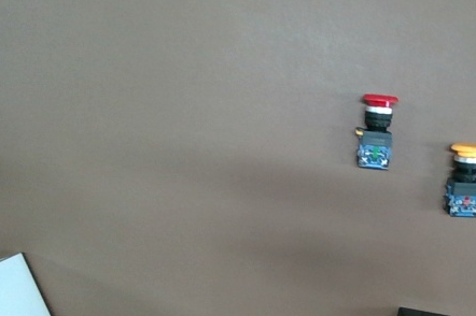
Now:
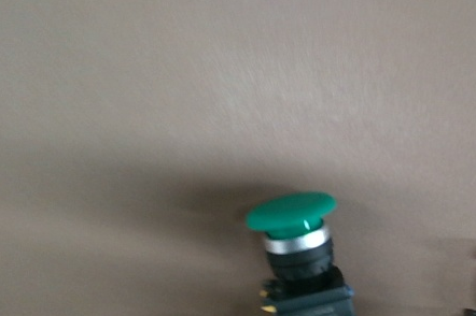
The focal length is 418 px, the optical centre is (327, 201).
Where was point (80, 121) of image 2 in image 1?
[183, 47]
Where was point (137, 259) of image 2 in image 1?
[208, 105]
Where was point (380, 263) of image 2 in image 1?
[312, 105]
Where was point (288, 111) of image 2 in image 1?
[266, 37]
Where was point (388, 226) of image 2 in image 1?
[314, 87]
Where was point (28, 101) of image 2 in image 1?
[163, 40]
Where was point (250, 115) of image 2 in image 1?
[251, 40]
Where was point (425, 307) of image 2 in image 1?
[335, 126]
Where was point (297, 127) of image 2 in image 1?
[271, 44]
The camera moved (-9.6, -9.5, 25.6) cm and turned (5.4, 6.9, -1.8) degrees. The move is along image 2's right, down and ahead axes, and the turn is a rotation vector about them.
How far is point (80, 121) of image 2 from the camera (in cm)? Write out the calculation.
In image 1: (183, 47)
Lens distortion: small
Without the rotation = (183, 47) rotated by (-5.4, -6.9, 1.8) degrees = (134, 79)
Shift in x = 134 - 80 = 54 px
Pixels from centre = 134 - 327 = -193 px
Depth = (focal length × move right - pixels from centre × move ahead) / shift = (418 × (-9.6) - (-193) × 25.6) / 54 = (-4012.8 - (-4940.8)) / 54 = 928 / 54 = 17.2 cm
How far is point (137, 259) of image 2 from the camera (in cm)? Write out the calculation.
In image 1: (208, 105)
Lens distortion: small
Without the rotation = (208, 105) rotated by (-5.4, -6.9, 1.8) degrees = (157, 138)
Shift in y = 138 - 259 = -121 px
Pixels from centre = 138 - 201 = -63 px
Depth = (focal length × move down - pixels from centre × move ahead) / shift = (418 × (-9.5) - (-63) × 25.6) / (-121) = (-3971 - (-1612.8)) / (-121) = -2358.2 / (-121) = 19.5 cm
